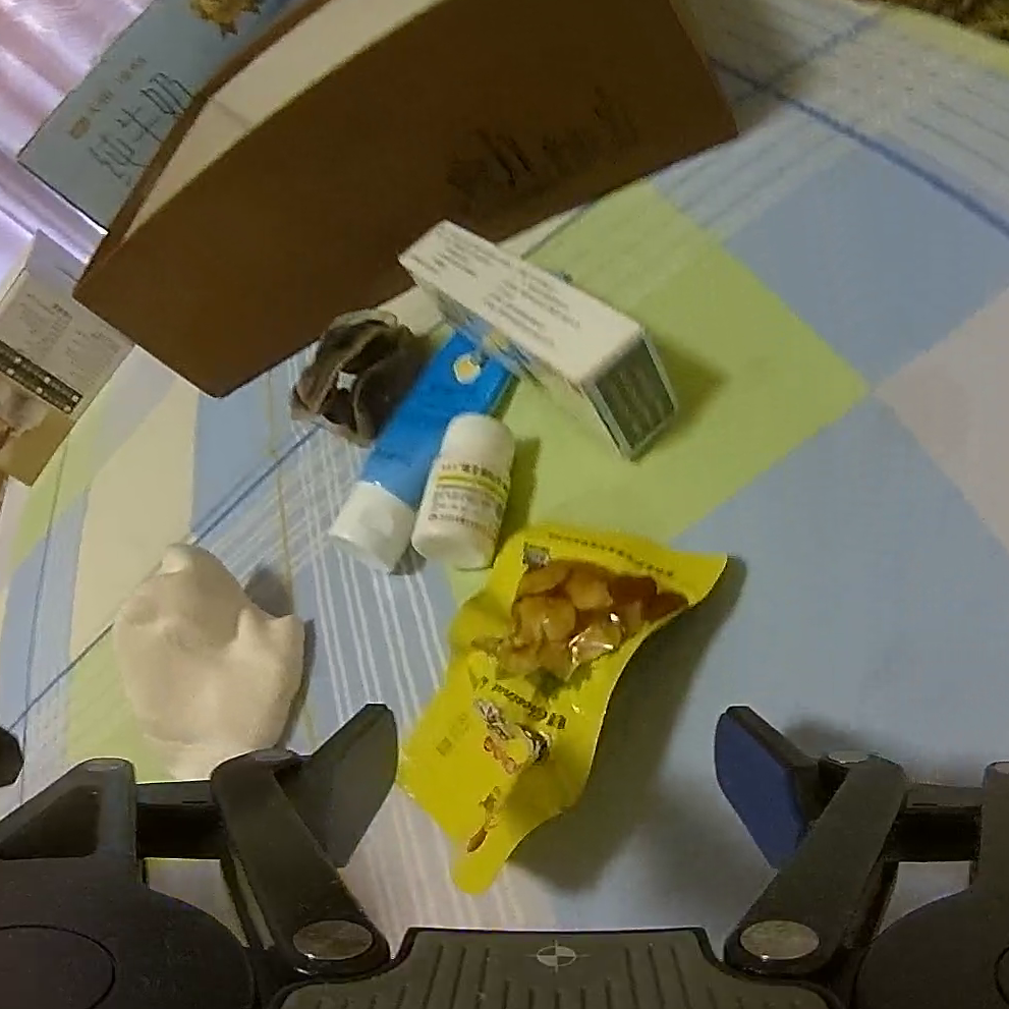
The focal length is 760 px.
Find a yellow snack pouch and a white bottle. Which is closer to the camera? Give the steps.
Yellow snack pouch: pixel (497, 755), depth ~ 21.0 cm
White bottle: pixel (463, 502), depth ~ 24.8 cm
Depths: 21.0 < 24.8
Closer to the camera: yellow snack pouch
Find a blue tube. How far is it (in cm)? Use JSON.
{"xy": [457, 383], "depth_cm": 30.3}
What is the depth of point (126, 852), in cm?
6.4
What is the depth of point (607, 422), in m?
0.229
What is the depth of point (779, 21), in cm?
32.0
